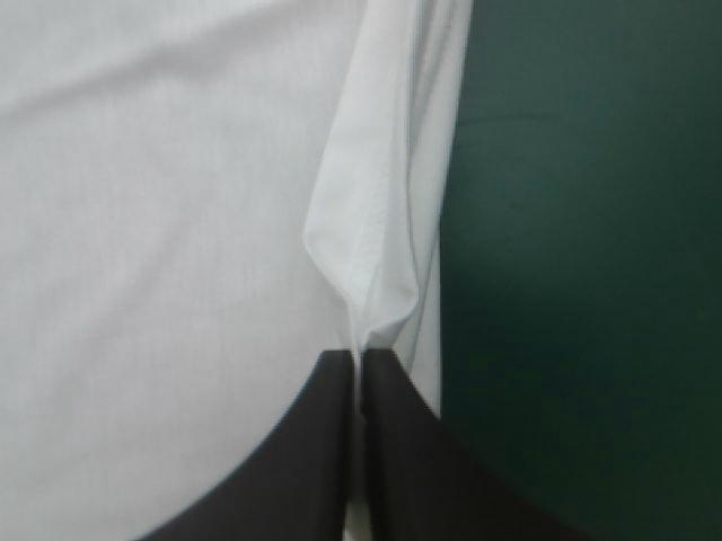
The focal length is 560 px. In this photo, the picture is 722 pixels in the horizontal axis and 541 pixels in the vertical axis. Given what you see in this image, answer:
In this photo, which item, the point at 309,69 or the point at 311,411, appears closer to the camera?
the point at 311,411

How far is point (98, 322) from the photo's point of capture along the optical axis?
0.170 m

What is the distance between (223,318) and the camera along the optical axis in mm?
167

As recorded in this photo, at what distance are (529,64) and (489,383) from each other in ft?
0.298

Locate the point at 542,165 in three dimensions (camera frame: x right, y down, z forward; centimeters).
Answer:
(5.2, -2.2, 15.6)

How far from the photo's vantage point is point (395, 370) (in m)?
0.104

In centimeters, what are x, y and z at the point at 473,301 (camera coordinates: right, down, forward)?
(3.4, 1.7, 16.1)

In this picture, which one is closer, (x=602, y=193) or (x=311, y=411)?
(x=311, y=411)

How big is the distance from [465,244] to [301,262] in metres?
0.048

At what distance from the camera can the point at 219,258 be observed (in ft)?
0.542

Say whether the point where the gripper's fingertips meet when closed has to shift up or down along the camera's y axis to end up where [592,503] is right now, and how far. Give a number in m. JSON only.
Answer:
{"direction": "down", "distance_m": 0.045}

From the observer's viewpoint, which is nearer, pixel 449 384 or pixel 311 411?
pixel 311 411

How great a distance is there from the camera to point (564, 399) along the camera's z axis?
0.531ft

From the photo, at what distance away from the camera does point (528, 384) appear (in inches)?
6.39

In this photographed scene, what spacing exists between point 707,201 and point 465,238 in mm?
65

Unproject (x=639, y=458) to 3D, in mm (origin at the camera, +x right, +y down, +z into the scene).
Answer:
(81, 62, 162)

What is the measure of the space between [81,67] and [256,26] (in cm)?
5.2

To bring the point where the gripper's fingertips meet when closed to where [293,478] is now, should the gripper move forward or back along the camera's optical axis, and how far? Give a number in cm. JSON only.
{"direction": "back", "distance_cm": 4.9}

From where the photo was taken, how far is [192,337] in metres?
0.168

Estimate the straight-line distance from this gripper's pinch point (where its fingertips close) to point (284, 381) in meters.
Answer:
0.053

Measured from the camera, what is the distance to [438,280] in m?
0.157

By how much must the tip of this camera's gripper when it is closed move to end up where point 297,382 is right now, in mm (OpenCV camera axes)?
(-19, 10, 46)

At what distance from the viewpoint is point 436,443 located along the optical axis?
8.0cm

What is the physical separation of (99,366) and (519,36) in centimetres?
15.6

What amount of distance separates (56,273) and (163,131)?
0.054 meters
